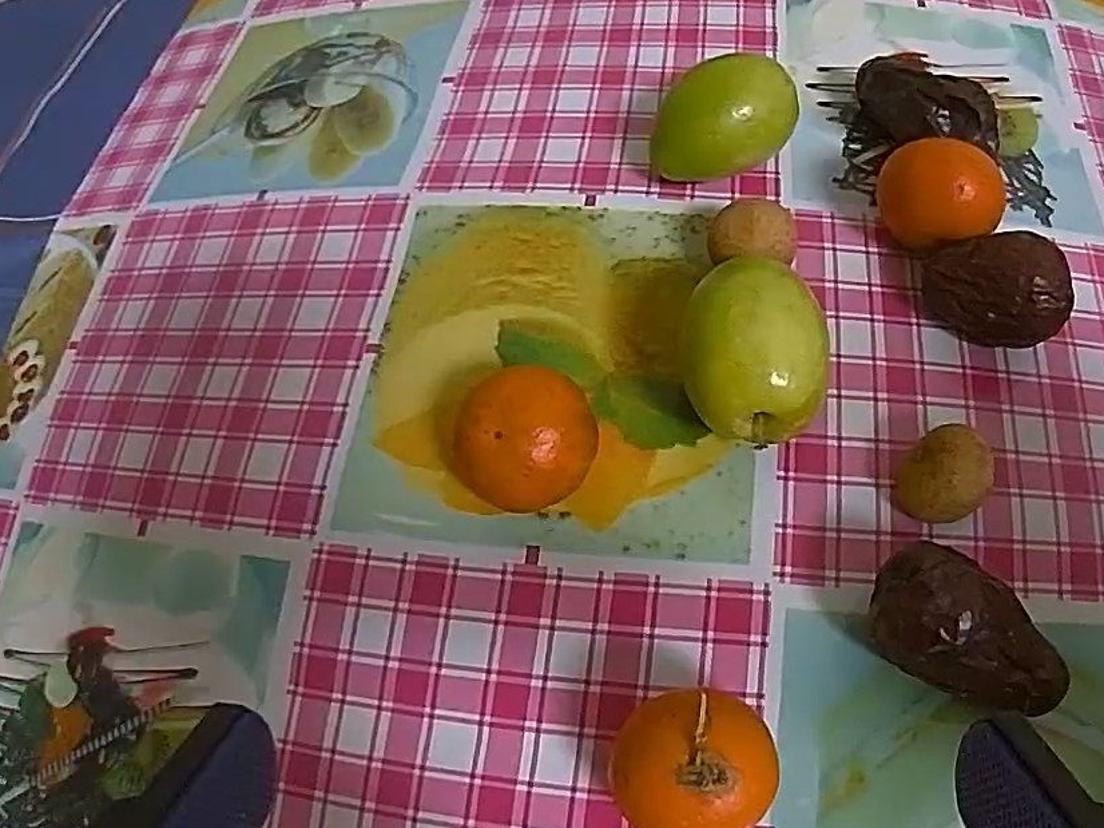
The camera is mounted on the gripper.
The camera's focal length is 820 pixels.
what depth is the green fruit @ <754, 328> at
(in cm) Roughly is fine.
19 cm
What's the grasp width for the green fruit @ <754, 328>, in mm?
35 mm
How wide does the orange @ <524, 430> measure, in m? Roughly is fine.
0.03 m
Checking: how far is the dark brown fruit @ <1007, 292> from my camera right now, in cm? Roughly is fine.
20 cm
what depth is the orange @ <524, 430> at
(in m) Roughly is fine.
0.19 m
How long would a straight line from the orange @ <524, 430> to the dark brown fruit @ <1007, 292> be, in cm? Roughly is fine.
13 cm
